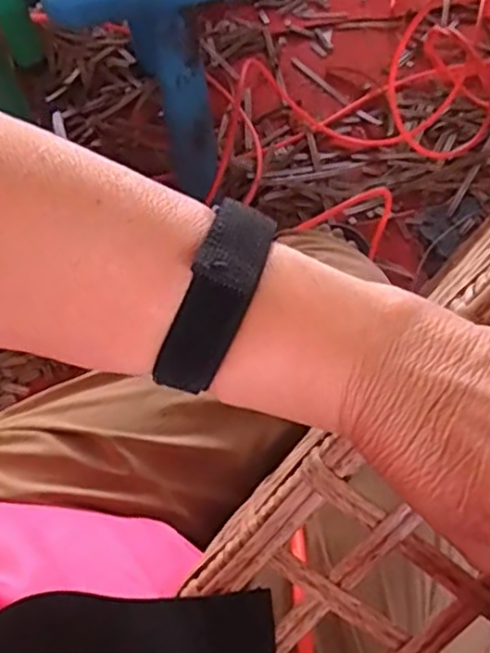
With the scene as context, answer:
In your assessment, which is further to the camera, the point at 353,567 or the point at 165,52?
the point at 165,52

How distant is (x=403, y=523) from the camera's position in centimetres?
27.3

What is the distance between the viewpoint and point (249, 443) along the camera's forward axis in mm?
439

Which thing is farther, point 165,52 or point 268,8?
point 268,8

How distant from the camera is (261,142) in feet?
3.63

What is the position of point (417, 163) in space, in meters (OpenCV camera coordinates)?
(0.291, -0.275, 1.077)

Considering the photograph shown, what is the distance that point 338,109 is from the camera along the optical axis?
117.1 cm

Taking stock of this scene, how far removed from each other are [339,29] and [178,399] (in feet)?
3.48

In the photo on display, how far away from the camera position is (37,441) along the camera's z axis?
0.41m

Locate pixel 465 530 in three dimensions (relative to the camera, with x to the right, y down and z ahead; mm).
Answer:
(74, 68, 215)

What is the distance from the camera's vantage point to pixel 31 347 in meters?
0.24

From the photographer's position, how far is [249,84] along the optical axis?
119.2cm

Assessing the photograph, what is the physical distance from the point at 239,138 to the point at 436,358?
3.158 ft

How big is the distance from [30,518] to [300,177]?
81.2 centimetres

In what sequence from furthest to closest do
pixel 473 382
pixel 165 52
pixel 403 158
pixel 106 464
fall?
pixel 403 158
pixel 165 52
pixel 106 464
pixel 473 382

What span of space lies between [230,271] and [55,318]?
2.49 inches

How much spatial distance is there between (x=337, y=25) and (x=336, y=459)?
3.890ft

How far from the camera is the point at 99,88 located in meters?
1.19

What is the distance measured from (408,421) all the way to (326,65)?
1129mm

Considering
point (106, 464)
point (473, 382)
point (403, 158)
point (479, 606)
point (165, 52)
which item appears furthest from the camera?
point (403, 158)

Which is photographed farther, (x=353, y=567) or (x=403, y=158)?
(x=403, y=158)

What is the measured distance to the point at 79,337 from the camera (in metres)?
0.23

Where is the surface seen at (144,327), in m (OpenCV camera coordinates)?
(-0.034, 0.000, 0.229)
